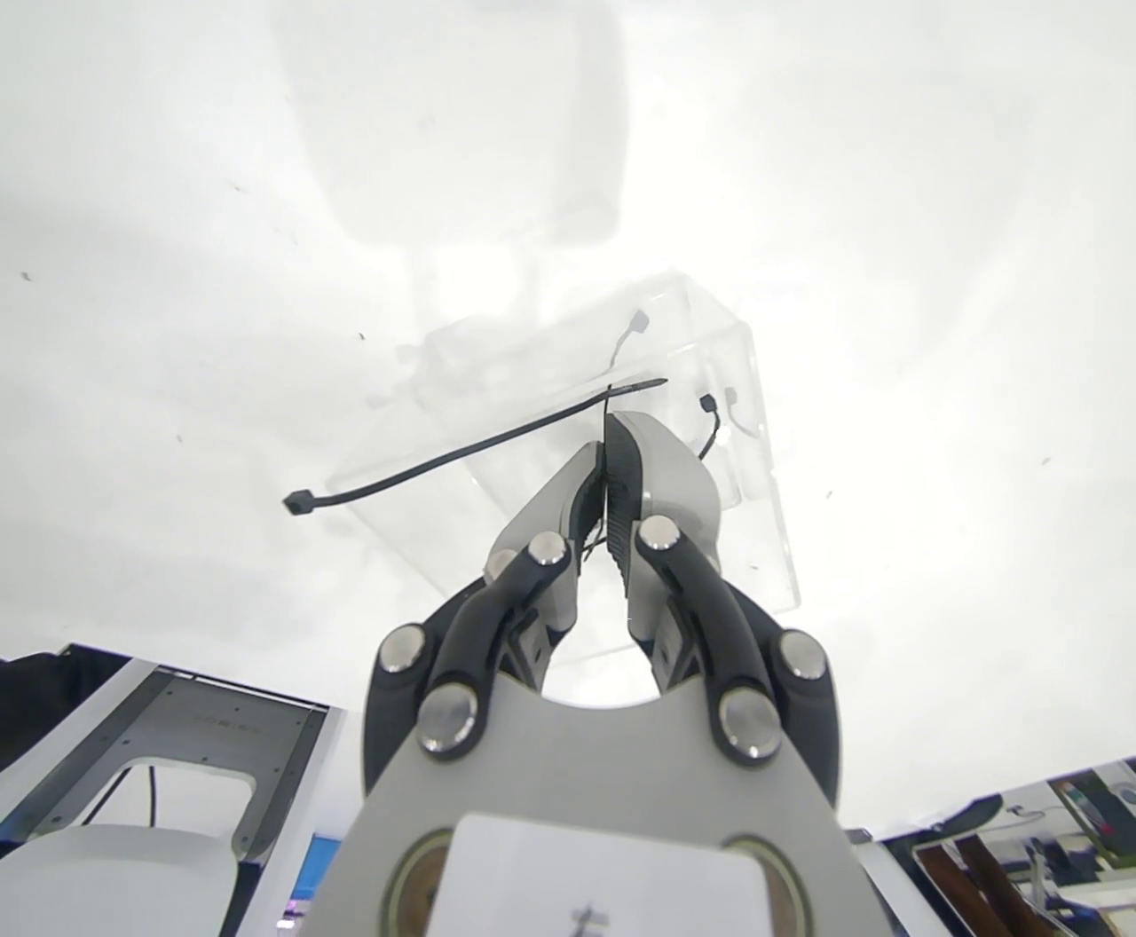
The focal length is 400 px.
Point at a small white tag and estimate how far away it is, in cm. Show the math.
Pixel: (515, 877)
Endpoints: (443, 875), (763, 875)
Size in the image = 763 - 443 = 320 px
True size ≈ 3.8 cm
Depth = focal length · true size / size in the image = 400 · 3.8 / 320 = 4.8 cm
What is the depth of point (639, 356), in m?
0.12
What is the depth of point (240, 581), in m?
0.17
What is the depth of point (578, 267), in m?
0.10
